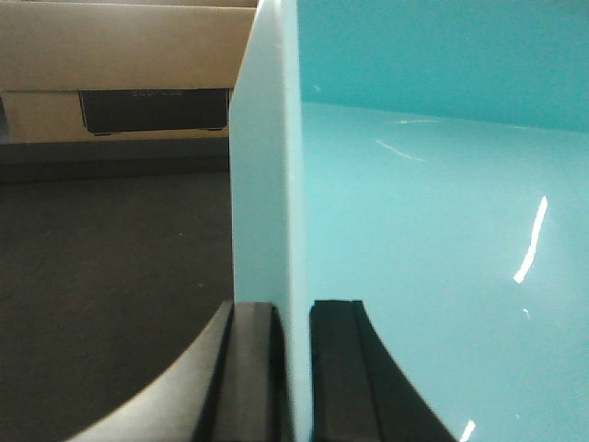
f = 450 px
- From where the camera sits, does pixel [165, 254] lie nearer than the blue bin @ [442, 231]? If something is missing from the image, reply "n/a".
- No
